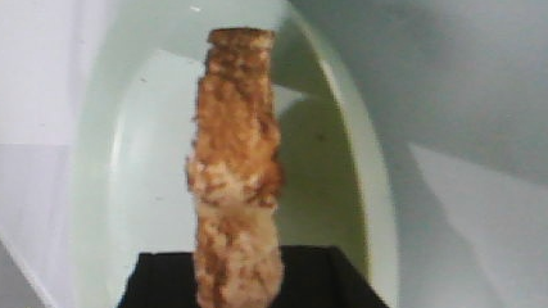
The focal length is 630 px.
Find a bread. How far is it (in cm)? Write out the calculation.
Position in the image: (234, 168)
Opposite edges: (197, 239), (277, 238)
Size in the image = √((277 - 197)² + (239 - 238)²) = 80 px
Actual size ≈ 1.1 cm
Depth = focal length · actual size / size in the image = 630 · 1.1 / 80 = 8.7 cm
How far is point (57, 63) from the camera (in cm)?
37.8
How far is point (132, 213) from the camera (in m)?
0.276
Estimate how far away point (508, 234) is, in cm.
14.1
